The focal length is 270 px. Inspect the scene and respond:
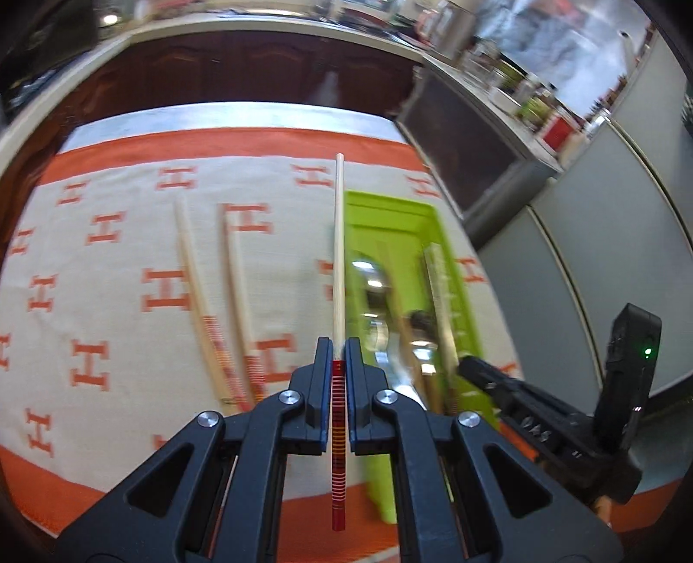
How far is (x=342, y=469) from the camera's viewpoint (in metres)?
0.086

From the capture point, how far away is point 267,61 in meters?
0.670

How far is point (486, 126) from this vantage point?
59.9cm

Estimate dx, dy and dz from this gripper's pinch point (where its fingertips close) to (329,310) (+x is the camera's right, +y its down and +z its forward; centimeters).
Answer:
(-0.9, 0.0, 11.1)

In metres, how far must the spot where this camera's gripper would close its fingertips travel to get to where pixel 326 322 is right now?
0.106

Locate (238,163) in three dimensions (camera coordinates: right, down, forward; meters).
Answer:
(-0.129, -0.137, 0.301)

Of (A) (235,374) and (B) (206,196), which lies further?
(B) (206,196)

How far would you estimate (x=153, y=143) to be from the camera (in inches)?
11.12

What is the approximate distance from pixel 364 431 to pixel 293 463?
0.148 metres

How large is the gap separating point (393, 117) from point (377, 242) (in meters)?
0.968

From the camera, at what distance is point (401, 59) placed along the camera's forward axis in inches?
29.64

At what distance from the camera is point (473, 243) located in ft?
2.504

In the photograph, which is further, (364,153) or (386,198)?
(364,153)

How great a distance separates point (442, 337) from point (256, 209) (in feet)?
0.759

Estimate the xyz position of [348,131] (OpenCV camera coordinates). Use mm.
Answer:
(15, -240, 413)

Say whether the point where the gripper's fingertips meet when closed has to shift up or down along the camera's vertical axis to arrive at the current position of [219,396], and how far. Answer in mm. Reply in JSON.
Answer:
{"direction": "down", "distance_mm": 62}

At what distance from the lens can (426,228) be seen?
0.301 metres

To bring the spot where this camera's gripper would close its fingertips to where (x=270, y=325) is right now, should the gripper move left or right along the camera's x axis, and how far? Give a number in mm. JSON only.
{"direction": "left", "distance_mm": 59}

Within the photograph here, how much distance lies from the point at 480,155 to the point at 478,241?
26.9 cm

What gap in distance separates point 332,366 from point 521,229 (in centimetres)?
67.4

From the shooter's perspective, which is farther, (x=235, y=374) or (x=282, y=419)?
(x=235, y=374)

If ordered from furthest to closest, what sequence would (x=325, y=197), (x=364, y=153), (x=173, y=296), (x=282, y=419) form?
(x=364, y=153), (x=325, y=197), (x=173, y=296), (x=282, y=419)

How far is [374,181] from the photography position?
35.6cm

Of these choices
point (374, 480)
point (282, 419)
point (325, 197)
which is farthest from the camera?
point (325, 197)

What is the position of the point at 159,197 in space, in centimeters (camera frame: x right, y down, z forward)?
(-20.6, -8.5, 24.6)

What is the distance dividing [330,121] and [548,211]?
1.760 ft

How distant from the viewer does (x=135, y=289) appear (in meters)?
0.193
